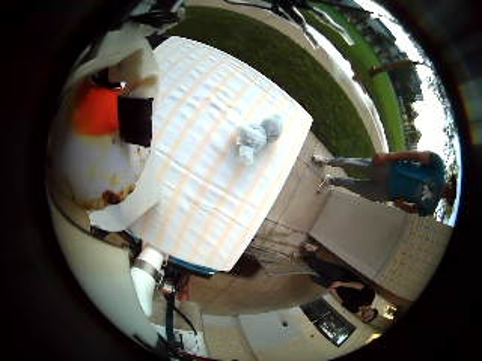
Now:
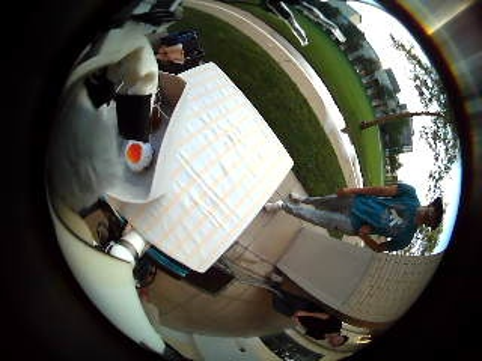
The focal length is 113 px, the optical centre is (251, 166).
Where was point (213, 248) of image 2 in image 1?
[233, 247]
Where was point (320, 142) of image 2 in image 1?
[333, 93]
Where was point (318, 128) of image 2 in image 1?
[327, 78]
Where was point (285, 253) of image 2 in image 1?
[317, 219]
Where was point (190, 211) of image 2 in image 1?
[193, 213]
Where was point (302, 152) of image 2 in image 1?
[316, 107]
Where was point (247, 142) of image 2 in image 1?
[241, 104]
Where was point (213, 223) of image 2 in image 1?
[224, 220]
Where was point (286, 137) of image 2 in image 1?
[293, 91]
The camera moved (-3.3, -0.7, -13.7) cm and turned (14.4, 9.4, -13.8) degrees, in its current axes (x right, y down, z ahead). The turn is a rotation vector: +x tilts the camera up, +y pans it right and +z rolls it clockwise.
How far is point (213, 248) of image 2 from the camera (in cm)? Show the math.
Match in image 1: (233, 247)
Lens distortion: too large to triangulate
Estimated depth ≈ 38.7 cm
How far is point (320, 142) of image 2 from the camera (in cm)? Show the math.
Match in image 1: (333, 93)
Lens distortion: too large to triangulate
Estimated depth ≈ 204.9 cm
